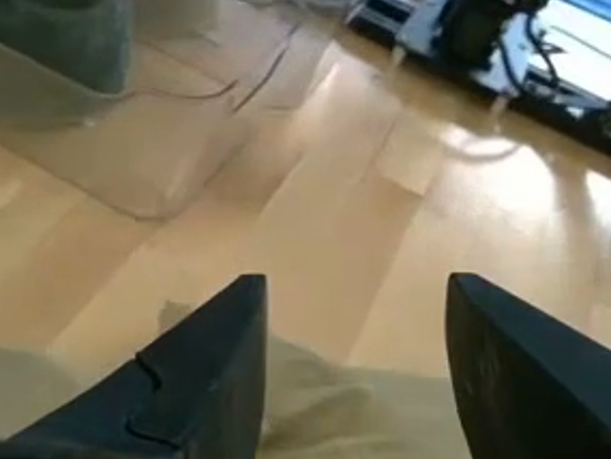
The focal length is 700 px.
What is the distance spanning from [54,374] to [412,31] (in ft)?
1.599

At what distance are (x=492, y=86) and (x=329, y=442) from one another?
0.439 meters

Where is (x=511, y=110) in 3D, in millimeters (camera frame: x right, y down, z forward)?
(197, -115, 669)

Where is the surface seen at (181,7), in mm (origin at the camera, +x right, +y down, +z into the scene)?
(-104, -184, 562)

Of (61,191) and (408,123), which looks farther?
(408,123)

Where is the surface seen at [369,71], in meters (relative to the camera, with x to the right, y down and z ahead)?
(0.059, -0.147, 0.643)

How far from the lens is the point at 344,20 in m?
0.683

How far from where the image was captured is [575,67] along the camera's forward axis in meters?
0.734

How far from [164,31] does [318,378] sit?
1.176 ft

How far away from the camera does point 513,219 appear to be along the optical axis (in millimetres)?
549

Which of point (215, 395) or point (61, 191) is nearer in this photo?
point (215, 395)

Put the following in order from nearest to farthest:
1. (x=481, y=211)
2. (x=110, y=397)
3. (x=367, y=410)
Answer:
1. (x=110, y=397)
2. (x=367, y=410)
3. (x=481, y=211)

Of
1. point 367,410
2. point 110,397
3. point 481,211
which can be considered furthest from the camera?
point 481,211

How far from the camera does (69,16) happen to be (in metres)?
0.413

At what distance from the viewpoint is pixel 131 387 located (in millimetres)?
70

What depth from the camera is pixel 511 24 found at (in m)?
0.653

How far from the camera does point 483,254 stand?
1.674 ft

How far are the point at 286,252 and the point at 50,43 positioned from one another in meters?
0.198

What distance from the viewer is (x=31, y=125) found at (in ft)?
1.452

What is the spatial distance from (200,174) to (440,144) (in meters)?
0.226

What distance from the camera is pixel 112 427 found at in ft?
0.203

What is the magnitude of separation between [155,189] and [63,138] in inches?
2.89

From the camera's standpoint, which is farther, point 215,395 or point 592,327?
point 592,327
